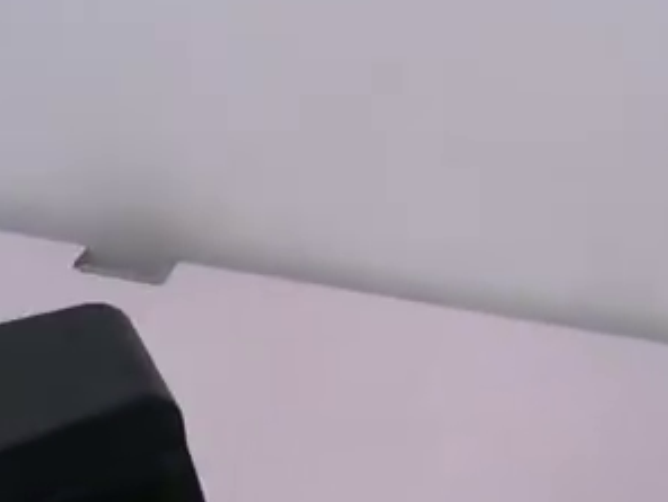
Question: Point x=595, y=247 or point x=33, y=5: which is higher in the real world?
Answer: Point x=33, y=5

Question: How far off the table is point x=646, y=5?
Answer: 22.2 cm

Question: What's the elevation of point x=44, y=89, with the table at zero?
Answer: 10.2 cm

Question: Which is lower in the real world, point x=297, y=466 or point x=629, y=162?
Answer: Point x=297, y=466

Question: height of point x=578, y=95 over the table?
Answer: 16.1 cm

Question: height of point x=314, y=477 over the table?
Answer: 0.0 cm

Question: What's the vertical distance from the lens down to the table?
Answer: 35.8 cm

